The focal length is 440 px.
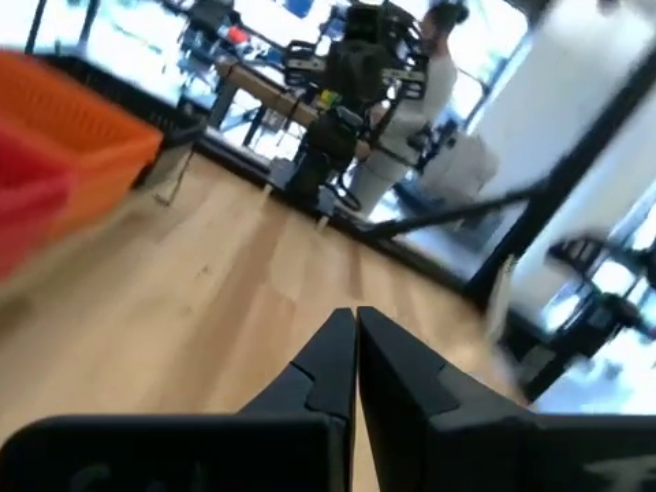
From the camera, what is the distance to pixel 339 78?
0.542m

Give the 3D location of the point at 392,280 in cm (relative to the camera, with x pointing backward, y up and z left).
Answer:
(-70.1, -5.5, -10.1)

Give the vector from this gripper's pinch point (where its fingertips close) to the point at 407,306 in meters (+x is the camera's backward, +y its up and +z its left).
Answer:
(-0.538, -0.068, -0.109)

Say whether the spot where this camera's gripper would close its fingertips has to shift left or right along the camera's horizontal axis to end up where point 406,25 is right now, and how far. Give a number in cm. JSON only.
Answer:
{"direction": "right", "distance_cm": 9.8}

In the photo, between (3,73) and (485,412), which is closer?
(485,412)

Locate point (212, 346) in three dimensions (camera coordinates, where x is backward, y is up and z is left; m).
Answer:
(-0.357, -0.082, 0.095)

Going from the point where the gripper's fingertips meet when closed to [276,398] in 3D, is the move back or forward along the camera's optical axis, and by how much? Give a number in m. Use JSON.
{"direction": "back", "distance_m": 0.047}

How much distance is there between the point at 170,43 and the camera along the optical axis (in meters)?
4.094

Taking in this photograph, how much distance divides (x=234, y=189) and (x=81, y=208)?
401 millimetres

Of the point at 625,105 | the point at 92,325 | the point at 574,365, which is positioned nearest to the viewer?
the point at 92,325

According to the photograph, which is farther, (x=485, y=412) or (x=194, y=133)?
(x=194, y=133)

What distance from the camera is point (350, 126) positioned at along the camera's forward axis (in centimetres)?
71.1

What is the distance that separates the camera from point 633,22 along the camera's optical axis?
3407 mm

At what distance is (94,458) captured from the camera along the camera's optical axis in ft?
0.116

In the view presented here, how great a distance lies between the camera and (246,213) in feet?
2.046

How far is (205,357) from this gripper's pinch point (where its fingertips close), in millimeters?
263

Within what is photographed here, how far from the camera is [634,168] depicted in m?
3.314

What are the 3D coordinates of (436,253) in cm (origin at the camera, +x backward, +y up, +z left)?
(-87.6, -1.5, -21.2)

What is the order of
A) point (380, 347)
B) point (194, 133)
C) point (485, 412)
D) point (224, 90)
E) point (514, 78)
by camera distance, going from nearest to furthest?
point (485, 412), point (380, 347), point (194, 133), point (224, 90), point (514, 78)

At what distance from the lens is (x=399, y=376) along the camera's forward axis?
2.77 inches

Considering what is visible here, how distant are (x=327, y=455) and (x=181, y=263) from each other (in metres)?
0.425

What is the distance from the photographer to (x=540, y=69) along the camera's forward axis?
3.642 m

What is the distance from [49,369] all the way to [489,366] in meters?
0.542

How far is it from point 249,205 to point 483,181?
3.306m

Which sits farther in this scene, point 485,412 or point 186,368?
point 186,368

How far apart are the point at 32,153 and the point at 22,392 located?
0.438 ft

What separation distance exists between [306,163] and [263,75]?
1479mm
